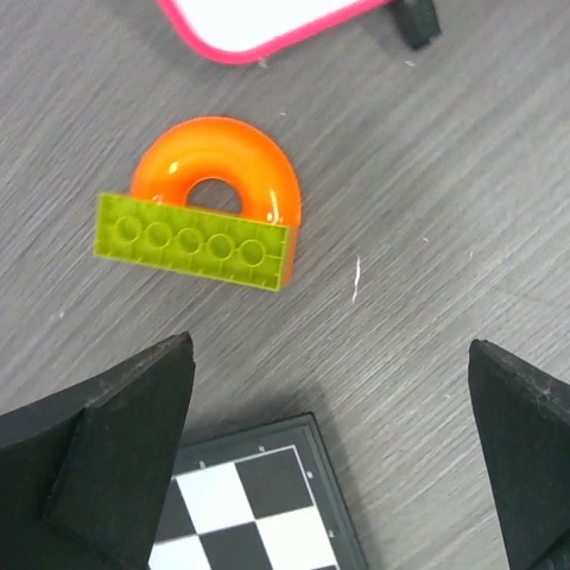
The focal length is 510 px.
From the viewpoint of this photo, the checkerboard at x=255, y=515 is 28cm away.
Relative to the end effector, the checkerboard at x=255, y=515 falls on the left.
